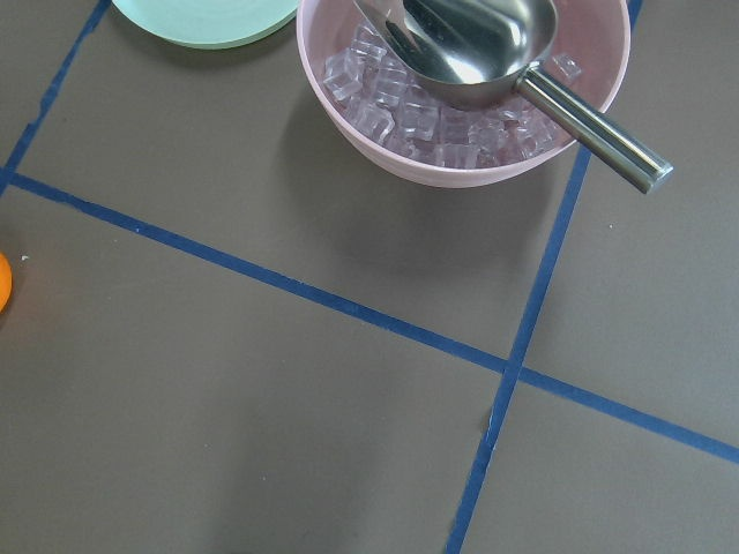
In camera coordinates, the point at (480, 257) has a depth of 15.1 inches.
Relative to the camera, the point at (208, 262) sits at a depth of 15.1 inches.
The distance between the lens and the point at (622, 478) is 14.0 inches.
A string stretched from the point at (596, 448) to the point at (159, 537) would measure 11.6 inches.
